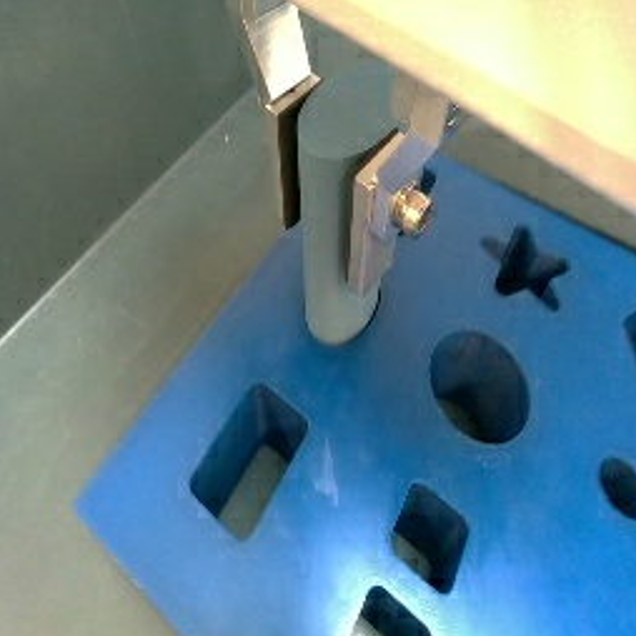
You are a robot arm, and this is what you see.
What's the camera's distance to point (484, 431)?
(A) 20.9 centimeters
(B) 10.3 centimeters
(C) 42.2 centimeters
A
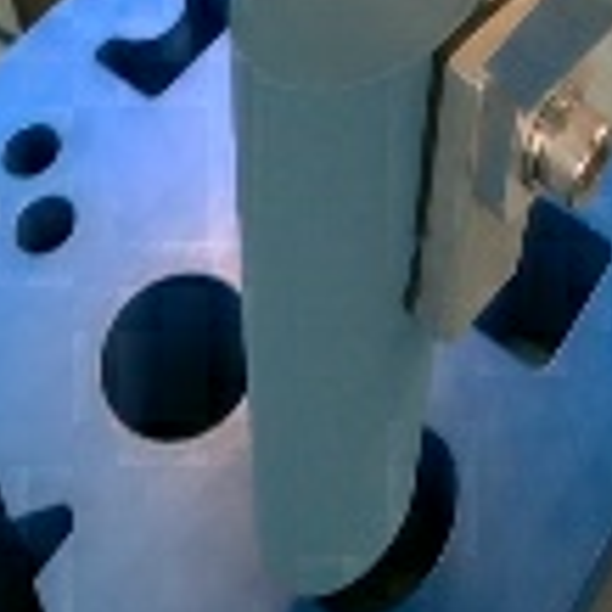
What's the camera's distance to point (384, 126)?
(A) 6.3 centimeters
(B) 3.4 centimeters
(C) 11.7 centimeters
C
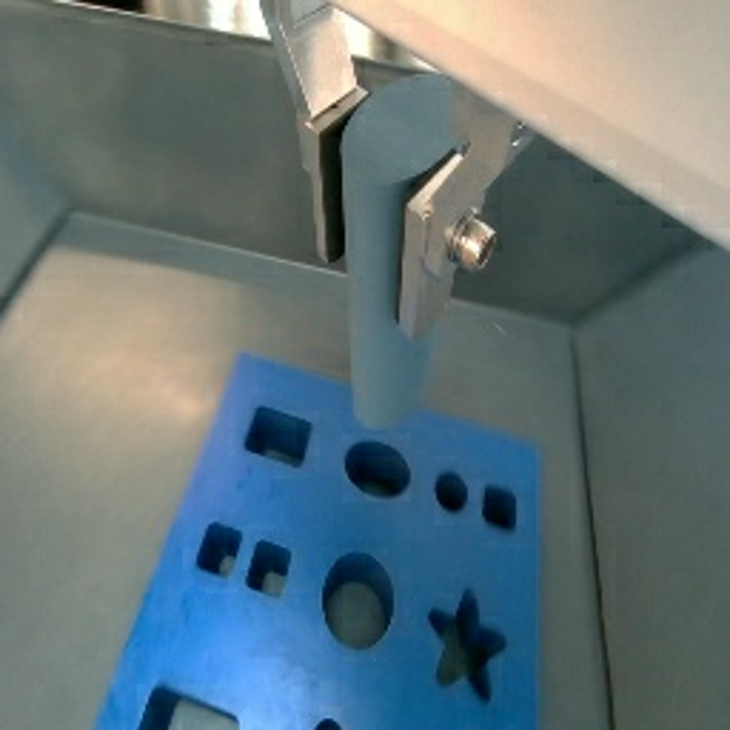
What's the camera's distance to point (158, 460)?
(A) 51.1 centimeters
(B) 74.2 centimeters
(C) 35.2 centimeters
C
